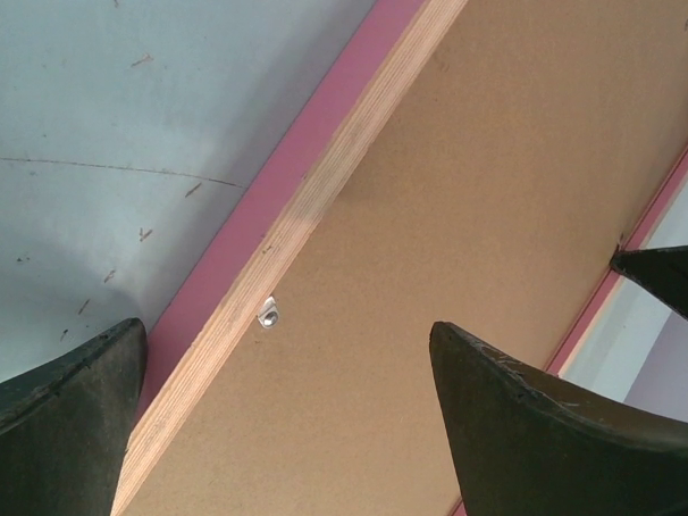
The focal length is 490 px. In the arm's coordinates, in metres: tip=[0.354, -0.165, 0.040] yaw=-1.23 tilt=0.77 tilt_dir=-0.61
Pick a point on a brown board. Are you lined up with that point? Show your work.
Brown board: pixel (527, 148)
Going straight down, the gripper lands at: (262, 310)
Gap right in the image ~ 0.168 m
Gap up in the image ~ 0.028 m
Image right, in the arm's axes = (cos(yaw), sin(yaw)) = (cos(-1.23), sin(-1.23)) = (0.334, -0.942)
Image up, in the arm's axes = (-sin(yaw), cos(yaw)) = (0.942, 0.334)
Move = gap right * image right + gap up * image up = 0.168 * (0.334, -0.942) + 0.028 * (0.942, 0.334) = (0.082, -0.149) m
New position = tip + move = (0.354, -0.165) + (0.082, -0.149) = (0.436, -0.314) m
Distance to move = sqrt(0.082**2 + (-0.149)**2) = 0.170 m
Lined up (within 0.02 m)? 0.170 >= 0.02, so no
